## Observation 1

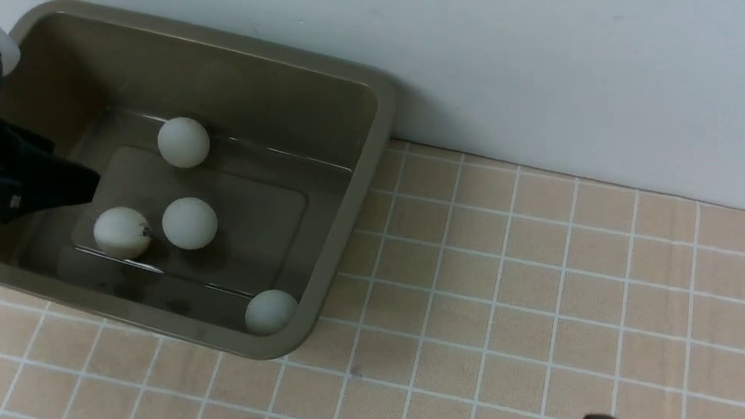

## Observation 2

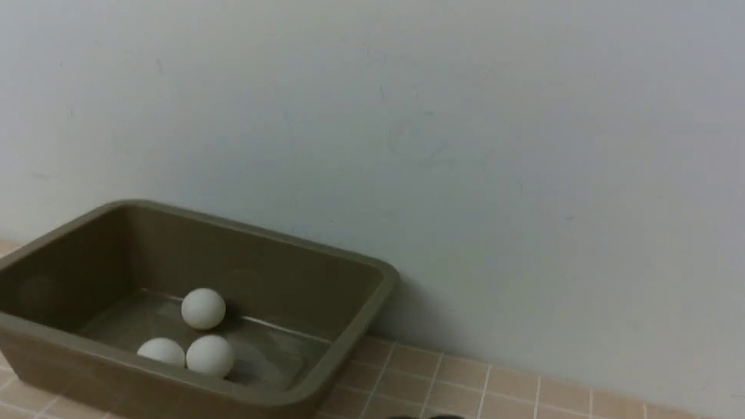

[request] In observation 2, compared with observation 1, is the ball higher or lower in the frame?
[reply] Lower
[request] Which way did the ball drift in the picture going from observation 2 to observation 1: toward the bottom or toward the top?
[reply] Toward the top
